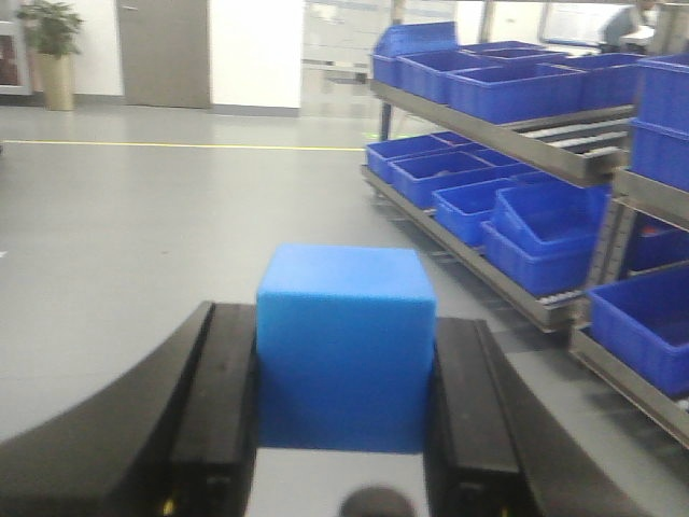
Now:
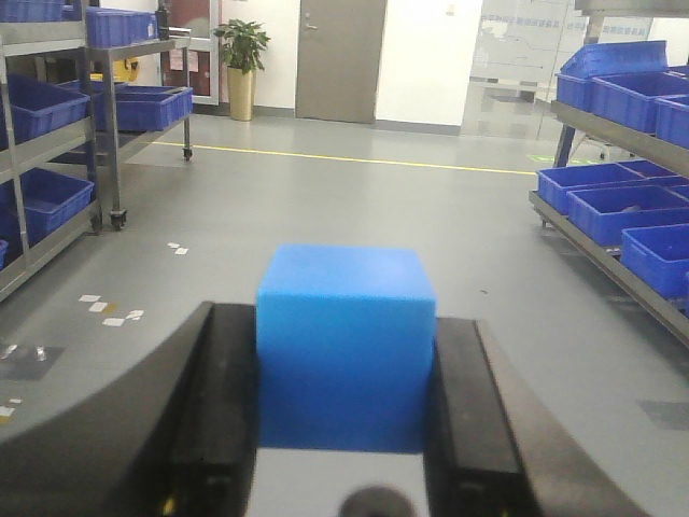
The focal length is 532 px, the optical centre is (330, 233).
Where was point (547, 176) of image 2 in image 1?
[373, 149]
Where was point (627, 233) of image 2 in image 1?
[437, 194]
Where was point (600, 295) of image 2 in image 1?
[422, 252]
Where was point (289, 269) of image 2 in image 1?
moved
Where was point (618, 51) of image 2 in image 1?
[419, 32]
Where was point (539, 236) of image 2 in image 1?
[372, 206]
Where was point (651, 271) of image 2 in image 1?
[458, 225]
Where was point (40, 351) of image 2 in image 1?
out of view
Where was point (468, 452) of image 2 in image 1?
on the gripper
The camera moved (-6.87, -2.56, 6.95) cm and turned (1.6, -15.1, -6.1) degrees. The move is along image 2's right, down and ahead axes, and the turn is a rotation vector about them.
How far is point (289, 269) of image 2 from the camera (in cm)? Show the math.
In image 1: it moved, so can't triangulate
Depth by eye ≈ 10.1 cm
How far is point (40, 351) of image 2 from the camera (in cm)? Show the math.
In image 1: out of view, so can't triangulate
Depth by eye ≈ 171.1 cm
